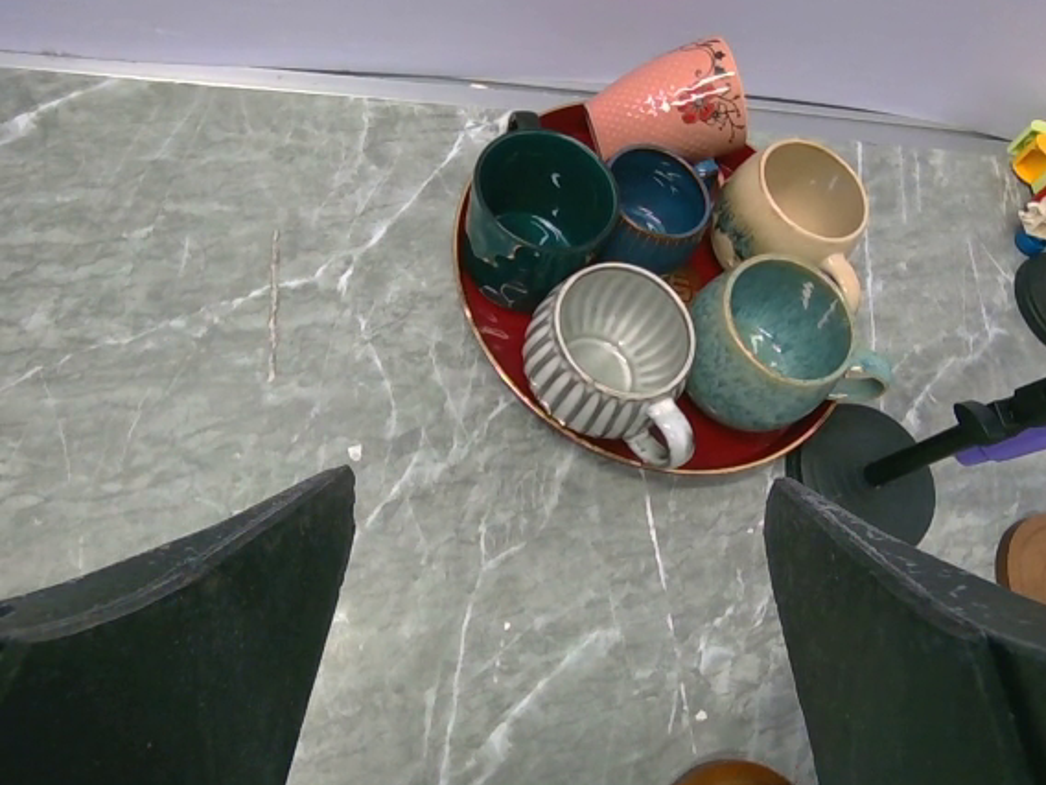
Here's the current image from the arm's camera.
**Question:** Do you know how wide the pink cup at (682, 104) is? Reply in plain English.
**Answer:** The span of the pink cup at (682, 104) from edge to edge is 2.8 inches.

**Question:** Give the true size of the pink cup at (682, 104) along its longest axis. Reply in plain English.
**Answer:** In the real world, the longest dimension of the pink cup at (682, 104) is about 4.2 inches.

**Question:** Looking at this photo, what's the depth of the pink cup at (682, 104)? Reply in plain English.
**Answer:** The depth of the pink cup at (682, 104) is 19.4 inches.

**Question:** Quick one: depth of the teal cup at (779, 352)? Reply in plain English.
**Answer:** The depth at the teal cup at (779, 352) is 19.6 inches.

